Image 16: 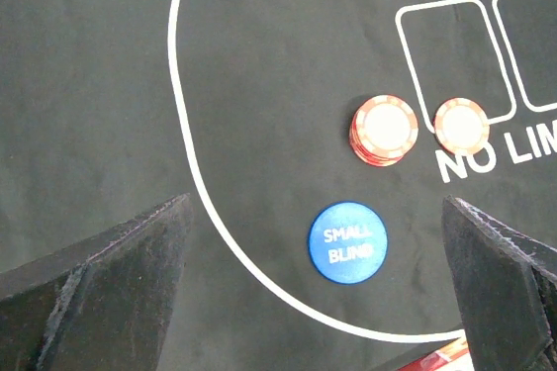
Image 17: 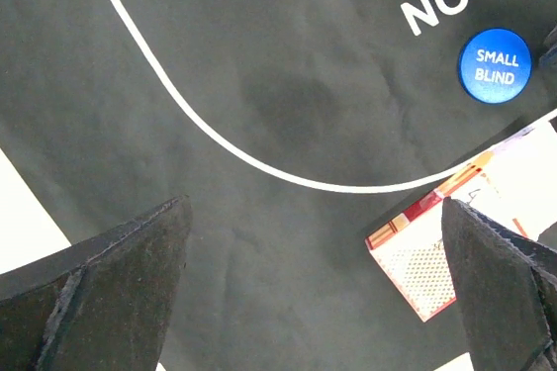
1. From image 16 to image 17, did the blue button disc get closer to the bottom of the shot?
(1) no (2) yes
(1)
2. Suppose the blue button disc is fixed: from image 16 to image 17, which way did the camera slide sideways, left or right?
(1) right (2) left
(2)
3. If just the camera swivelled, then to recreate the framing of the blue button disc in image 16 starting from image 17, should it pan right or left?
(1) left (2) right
(2)
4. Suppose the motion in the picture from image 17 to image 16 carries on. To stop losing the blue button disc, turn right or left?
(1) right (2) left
(2)
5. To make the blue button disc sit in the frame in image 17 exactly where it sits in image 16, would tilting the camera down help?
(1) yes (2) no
(2)
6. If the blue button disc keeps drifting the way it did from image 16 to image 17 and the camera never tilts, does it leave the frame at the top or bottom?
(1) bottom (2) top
(2)
